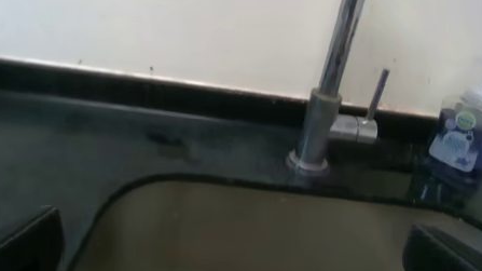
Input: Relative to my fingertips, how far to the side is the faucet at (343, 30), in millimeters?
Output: 109 millimeters right
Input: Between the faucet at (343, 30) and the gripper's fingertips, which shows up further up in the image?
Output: the faucet at (343, 30)
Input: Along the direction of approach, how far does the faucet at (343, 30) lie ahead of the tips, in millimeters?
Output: 298 millimeters
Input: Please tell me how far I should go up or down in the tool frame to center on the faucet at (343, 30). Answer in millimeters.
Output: 27 millimeters down
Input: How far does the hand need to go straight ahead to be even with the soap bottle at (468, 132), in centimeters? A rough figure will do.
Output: 31 centimeters
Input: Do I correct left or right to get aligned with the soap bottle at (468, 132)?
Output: right
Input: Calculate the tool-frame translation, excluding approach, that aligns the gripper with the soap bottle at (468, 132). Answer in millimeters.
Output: 285 millimeters right, 155 millimeters down
